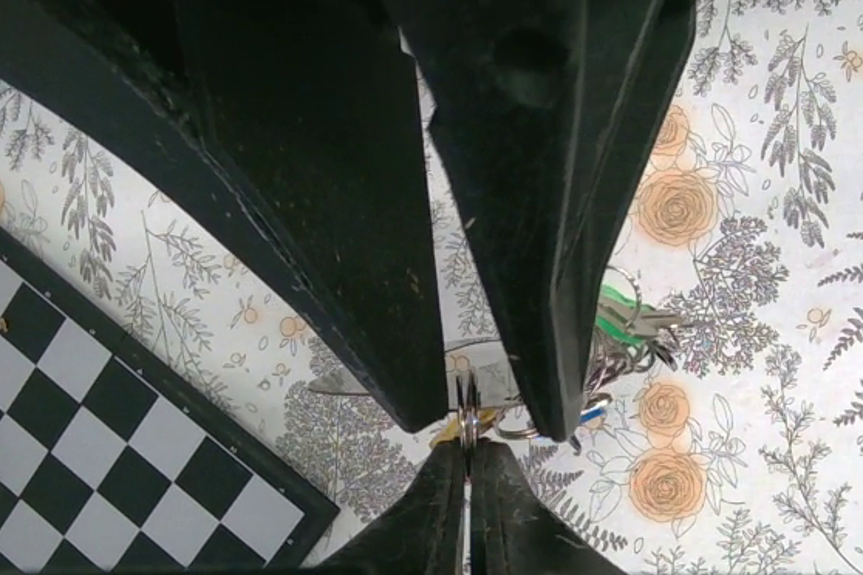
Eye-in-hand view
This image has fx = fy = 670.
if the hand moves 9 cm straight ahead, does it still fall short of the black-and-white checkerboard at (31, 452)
Yes.
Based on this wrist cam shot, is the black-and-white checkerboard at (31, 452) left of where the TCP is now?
Yes.
